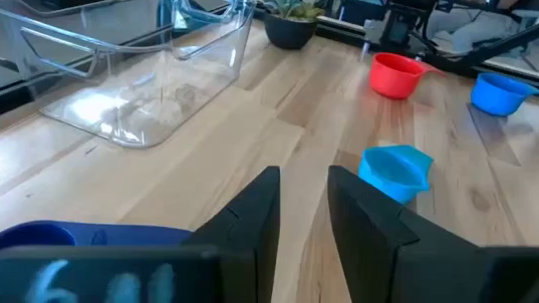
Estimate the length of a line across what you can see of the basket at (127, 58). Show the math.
Actual size ≈ 24.3 cm
Edges: (23, 77), (243, 50)
Size in pixels = sqrt((243 - 23)^2 + (77 - 50)^2) = 222 px
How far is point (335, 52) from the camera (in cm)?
64.3
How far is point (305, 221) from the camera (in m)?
0.272
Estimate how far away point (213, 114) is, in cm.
38.2
